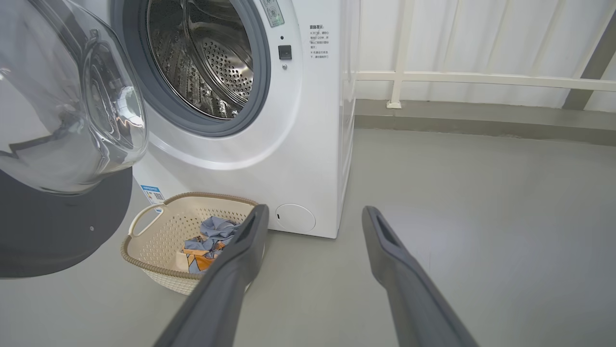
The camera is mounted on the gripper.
(1) Which is nearer to us in this shot, point (x=381, y=135) or point (x=387, y=196)?
Solution: Point (x=387, y=196), it seems.
(2) Tell which is farther away: point (x=515, y=232) or point (x=522, y=154).
Solution: Point (x=522, y=154) is the more distant one.
(3) Say whether point (x=549, y=142) sits closer to the lens than point (x=541, y=291) does. Write 1 for yes and 0 for no.
Solution: 0
(4) What is the direct line distance between point (x=522, y=154) and point (x=381, y=135) in m? No need to be exact.
Solution: approx 0.53 meters
